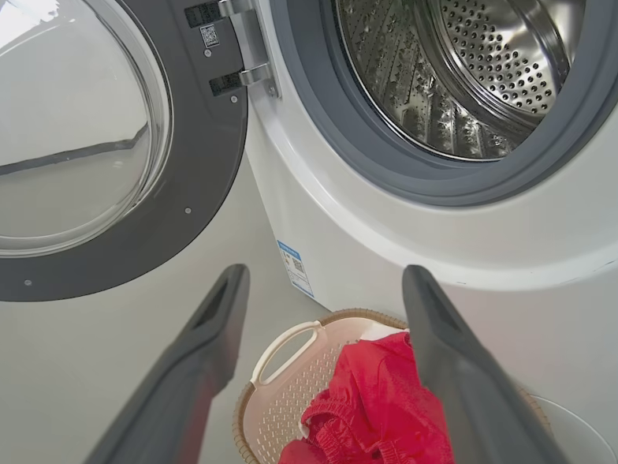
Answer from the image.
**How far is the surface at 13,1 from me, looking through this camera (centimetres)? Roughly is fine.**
It's roughly 31 centimetres from the lens.

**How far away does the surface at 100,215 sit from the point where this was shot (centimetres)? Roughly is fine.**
43 centimetres, roughly.

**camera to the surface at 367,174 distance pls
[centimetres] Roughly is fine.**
41 centimetres, roughly.

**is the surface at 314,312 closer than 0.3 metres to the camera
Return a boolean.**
False

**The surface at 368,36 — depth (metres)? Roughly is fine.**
Approximately 0.54 metres.

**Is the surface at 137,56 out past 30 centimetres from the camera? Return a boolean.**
True

